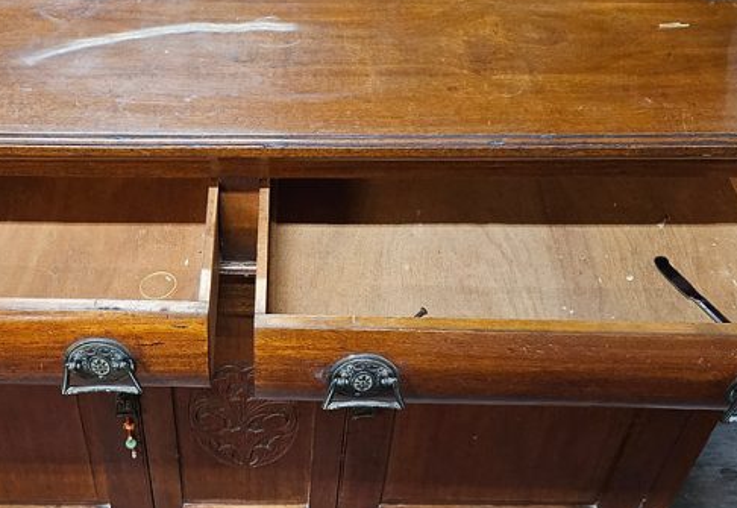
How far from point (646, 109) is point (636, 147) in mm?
60

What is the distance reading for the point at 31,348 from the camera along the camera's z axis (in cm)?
81

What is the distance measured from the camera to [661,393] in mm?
902

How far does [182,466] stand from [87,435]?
15 centimetres

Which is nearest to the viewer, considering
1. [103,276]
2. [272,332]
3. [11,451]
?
[272,332]

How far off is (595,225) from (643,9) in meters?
0.26

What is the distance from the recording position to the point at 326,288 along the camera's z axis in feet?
3.33

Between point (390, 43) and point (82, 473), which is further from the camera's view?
point (82, 473)

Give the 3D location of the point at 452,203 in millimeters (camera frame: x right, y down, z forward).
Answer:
(107, -65, 1168)

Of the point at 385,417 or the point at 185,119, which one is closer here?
the point at 185,119

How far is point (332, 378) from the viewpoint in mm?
847

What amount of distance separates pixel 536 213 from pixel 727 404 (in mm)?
357

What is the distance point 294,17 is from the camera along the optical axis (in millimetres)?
1034

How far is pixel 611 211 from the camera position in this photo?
119 centimetres

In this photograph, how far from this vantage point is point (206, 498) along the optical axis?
130cm

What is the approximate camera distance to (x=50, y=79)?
0.90m

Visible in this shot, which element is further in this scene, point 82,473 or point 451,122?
point 82,473

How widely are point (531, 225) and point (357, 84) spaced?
34cm

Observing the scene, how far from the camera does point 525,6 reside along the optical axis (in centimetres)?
109

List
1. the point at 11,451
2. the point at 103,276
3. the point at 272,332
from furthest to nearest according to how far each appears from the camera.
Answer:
the point at 11,451 > the point at 103,276 > the point at 272,332

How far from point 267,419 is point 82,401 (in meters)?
0.25

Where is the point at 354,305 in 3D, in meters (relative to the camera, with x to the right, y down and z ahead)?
(-0.02, 0.06, 1.00)

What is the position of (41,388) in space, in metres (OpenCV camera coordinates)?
(-0.42, 0.17, 1.08)
